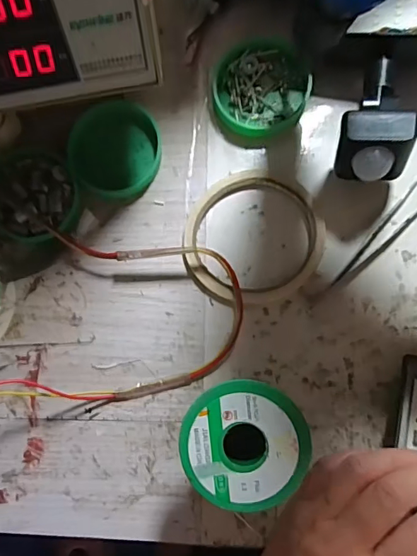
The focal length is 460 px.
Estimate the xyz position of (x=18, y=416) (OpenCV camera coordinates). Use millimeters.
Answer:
(-136, 100, 303)

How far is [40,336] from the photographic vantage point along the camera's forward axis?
0.32m

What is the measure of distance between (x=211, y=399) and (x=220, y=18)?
0.912 feet

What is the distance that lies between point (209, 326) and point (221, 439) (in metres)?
0.10

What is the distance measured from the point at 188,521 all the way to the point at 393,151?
0.26m

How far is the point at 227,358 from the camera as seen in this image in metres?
0.31

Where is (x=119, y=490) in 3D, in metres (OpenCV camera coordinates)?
(-0.062, 0.148, 0.290)

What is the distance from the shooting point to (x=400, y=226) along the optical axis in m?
0.33

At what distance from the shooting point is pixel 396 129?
0.29 meters

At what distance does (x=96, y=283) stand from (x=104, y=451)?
12.0 cm

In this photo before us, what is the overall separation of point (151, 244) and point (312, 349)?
0.13 metres

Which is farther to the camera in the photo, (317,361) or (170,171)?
(170,171)

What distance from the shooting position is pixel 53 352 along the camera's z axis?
0.31 m

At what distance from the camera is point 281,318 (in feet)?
1.04

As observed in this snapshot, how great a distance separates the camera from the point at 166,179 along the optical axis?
0.34 m

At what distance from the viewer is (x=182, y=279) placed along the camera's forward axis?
32.6 centimetres

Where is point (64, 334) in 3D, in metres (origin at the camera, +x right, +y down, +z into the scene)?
(-0.104, 0.043, 0.317)

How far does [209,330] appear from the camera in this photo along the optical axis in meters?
0.32

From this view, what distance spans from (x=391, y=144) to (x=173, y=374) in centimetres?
19.2
